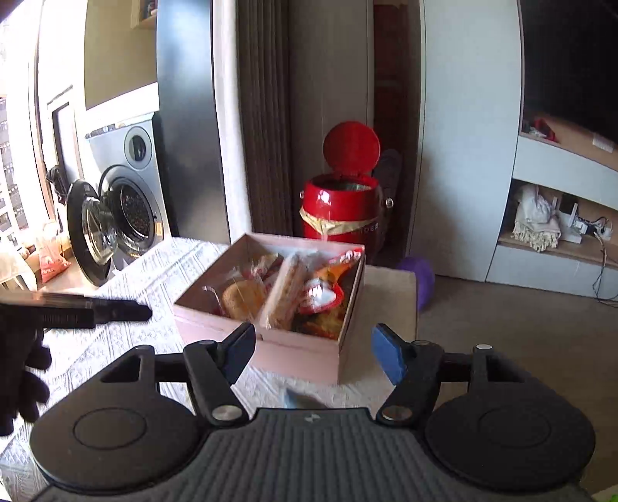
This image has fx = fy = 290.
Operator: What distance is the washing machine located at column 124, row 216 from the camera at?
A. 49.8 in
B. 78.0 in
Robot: A. 49.8 in
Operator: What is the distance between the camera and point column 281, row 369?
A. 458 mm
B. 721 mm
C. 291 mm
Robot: C. 291 mm
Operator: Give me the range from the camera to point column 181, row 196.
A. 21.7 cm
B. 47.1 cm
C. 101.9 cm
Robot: C. 101.9 cm
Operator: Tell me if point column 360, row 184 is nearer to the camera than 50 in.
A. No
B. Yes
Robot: B. Yes
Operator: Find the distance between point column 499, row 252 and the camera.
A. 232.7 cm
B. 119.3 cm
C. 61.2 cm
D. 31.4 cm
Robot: B. 119.3 cm
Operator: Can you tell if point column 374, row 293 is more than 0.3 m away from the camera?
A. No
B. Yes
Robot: B. Yes
